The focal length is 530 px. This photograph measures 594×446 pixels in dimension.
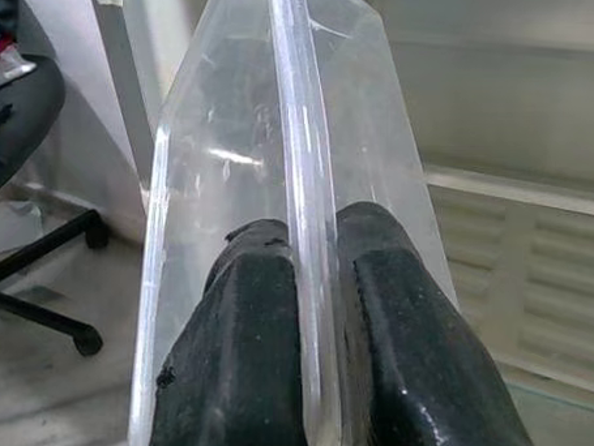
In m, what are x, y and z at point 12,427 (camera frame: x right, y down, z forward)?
(-0.485, 0.348, 0.900)

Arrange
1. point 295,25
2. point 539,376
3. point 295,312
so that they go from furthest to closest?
point 539,376
point 295,25
point 295,312

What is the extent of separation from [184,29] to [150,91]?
0.036 metres

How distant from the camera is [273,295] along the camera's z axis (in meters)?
0.064

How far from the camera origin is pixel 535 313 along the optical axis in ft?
1.513

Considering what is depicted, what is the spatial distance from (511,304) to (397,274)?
1.442ft

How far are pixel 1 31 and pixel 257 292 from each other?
99.3 cm

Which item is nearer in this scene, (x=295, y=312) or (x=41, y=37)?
(x=295, y=312)

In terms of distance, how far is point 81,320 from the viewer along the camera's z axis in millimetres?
1060

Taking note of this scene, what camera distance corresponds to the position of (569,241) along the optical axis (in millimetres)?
515

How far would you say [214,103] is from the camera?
20.5 centimetres

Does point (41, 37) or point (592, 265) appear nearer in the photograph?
point (592, 265)

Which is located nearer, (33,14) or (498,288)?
(498,288)

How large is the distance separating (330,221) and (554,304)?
444 millimetres

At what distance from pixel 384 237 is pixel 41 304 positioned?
1167mm

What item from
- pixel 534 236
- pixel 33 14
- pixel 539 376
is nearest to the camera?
pixel 539 376

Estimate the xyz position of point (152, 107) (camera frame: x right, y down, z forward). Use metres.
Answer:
(-0.075, -0.059, 0.270)

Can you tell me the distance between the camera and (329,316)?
0.247 ft

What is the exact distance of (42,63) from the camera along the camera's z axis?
91.1 cm

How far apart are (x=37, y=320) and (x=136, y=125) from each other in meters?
0.838

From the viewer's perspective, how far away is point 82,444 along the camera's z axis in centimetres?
87.8

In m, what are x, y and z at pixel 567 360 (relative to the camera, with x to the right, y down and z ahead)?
(0.211, 0.107, 0.430)

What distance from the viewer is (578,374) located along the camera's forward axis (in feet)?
1.385
